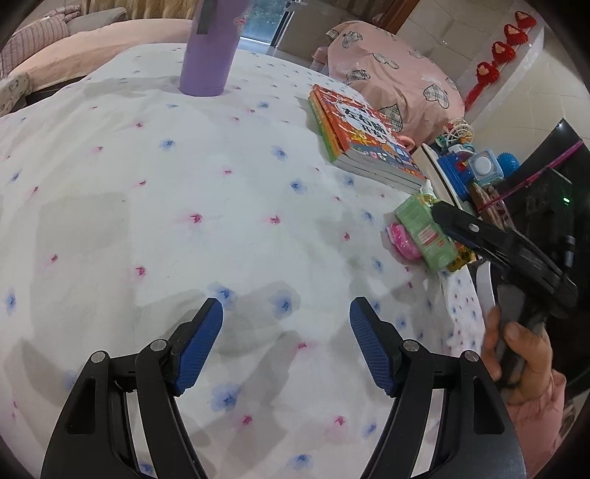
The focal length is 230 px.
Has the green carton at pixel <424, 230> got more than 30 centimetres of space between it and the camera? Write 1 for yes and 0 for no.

0

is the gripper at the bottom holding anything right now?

no, its two blue-tipped jaws are open and empty.

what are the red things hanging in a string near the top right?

heart-shaped decorations

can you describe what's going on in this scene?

a gripper with open jaws is over a mostly empty white surface with small pink and blue spots. a stack of colorful books, a green box and some other small items sit toward the right side, and a hand holds a black device at the right edge. pink fabric and red heart decorations show in the background.

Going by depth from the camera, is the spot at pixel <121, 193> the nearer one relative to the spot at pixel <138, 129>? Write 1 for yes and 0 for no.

1

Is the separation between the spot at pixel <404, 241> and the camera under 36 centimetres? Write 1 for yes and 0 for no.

1

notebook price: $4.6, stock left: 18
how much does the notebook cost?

$4.6

